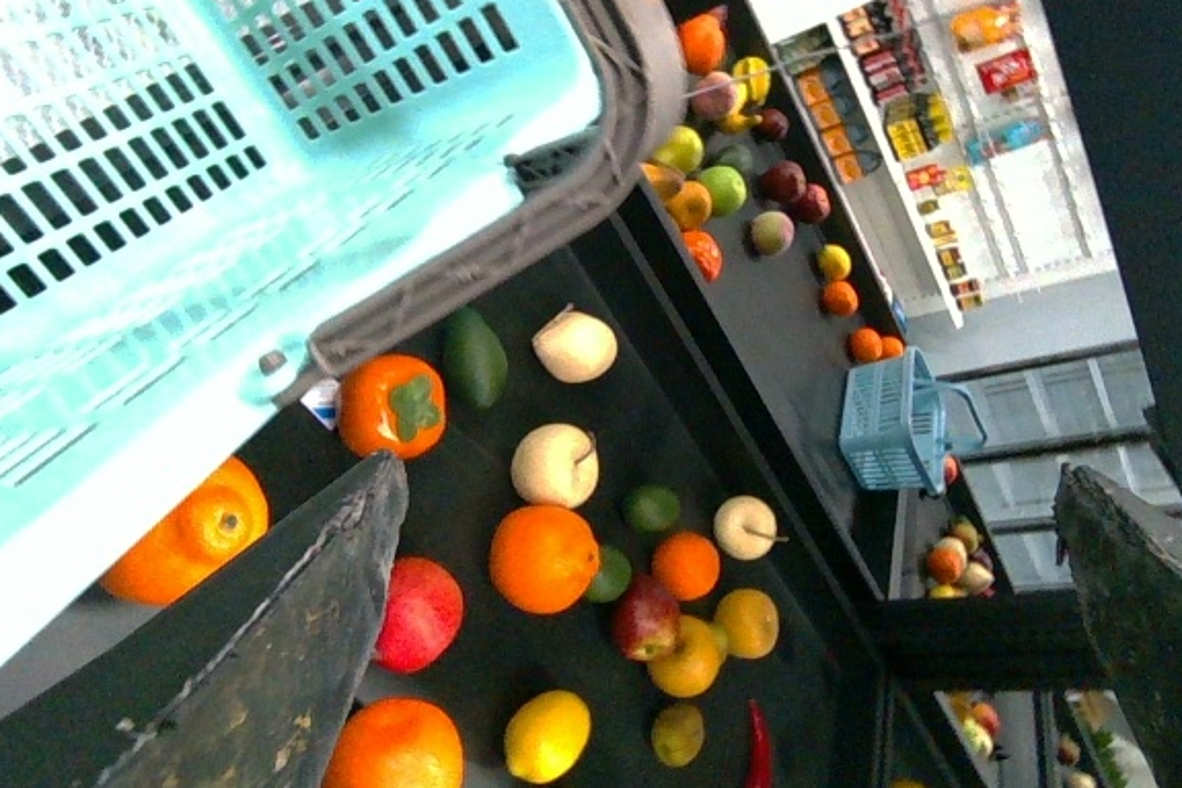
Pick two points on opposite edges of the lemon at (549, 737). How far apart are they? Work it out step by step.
True span ≈ 6.8 cm
Edges: (514, 714), (579, 758)
Span in the image = √((579 - 514)² + (758 - 714)²) = 78 px
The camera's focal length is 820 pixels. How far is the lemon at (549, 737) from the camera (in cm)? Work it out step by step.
Distance = focal length · true span / span in the image = 820 · 6.8 / 78 = 71.5 cm
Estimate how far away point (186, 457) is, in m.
0.191
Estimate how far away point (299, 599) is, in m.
0.075
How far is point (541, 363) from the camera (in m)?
0.861
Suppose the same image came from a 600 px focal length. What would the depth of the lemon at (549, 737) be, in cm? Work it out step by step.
Distance = focal length · true span / span in the image = 600 · 6.8 / 78 = 52.3 cm
